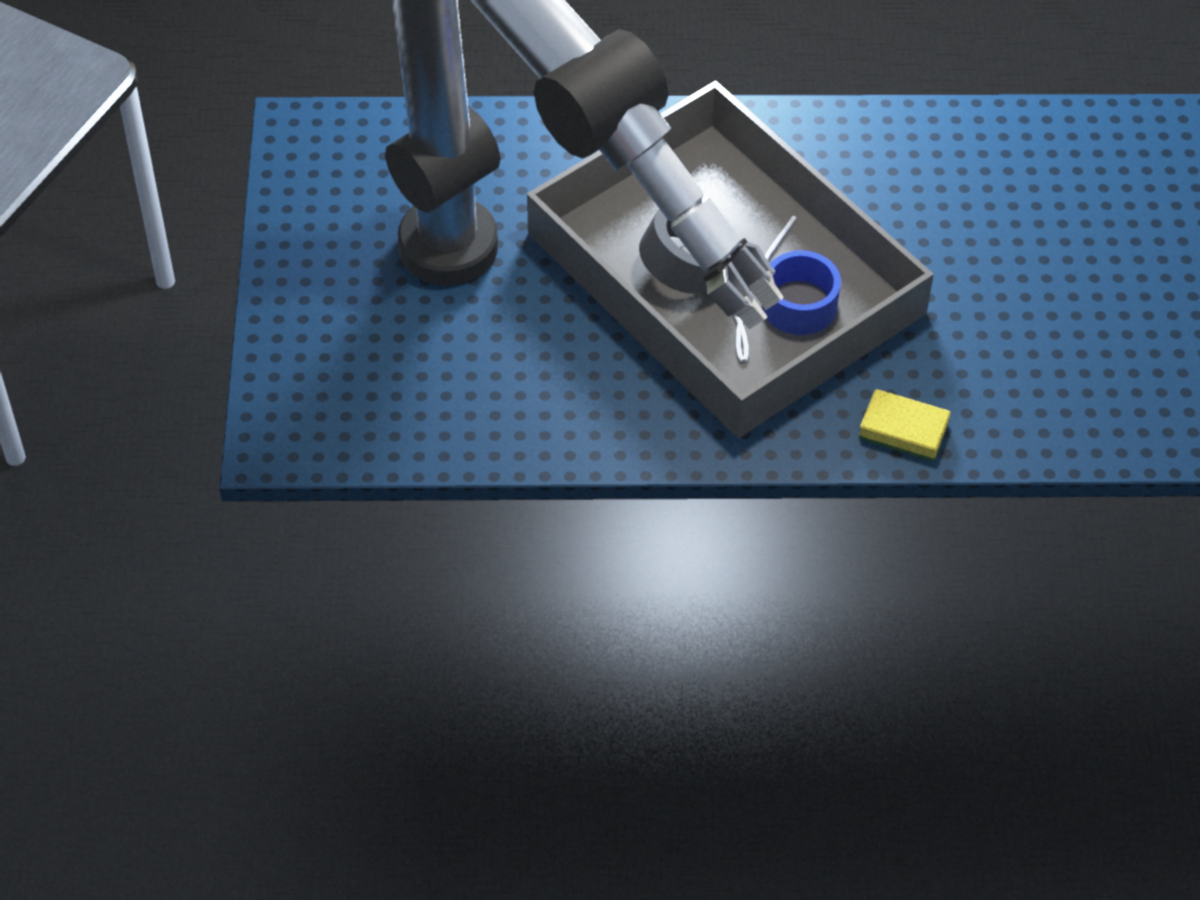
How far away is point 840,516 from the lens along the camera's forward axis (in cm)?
375.2

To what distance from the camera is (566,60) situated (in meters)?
2.623

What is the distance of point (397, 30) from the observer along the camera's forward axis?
2.907 metres

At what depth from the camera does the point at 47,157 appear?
3529 millimetres

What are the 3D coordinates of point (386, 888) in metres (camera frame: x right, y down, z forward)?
(-0.278, 0.571, 3.406)

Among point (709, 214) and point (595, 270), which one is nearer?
point (709, 214)

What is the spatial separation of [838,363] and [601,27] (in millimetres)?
1389

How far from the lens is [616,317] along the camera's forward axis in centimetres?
315.0

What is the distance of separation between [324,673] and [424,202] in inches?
32.10

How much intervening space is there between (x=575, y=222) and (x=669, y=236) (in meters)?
0.167

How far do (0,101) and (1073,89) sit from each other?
1723mm

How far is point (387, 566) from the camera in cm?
369.7

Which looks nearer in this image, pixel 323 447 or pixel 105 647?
pixel 323 447

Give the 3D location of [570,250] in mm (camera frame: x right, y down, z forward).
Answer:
(-36, -241, 3156)

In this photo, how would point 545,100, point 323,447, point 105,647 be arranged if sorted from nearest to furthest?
point 545,100 < point 323,447 < point 105,647

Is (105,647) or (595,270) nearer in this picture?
(595,270)

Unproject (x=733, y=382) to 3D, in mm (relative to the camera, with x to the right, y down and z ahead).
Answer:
(158, -80, 3096)

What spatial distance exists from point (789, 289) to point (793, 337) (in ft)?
0.243

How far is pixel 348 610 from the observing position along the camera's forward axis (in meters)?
3.654

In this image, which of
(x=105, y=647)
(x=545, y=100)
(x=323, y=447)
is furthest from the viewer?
(x=105, y=647)

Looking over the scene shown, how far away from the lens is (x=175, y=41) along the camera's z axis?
4293 millimetres

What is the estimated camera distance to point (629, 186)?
10.744 ft

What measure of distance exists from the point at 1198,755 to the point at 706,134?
42.27 inches
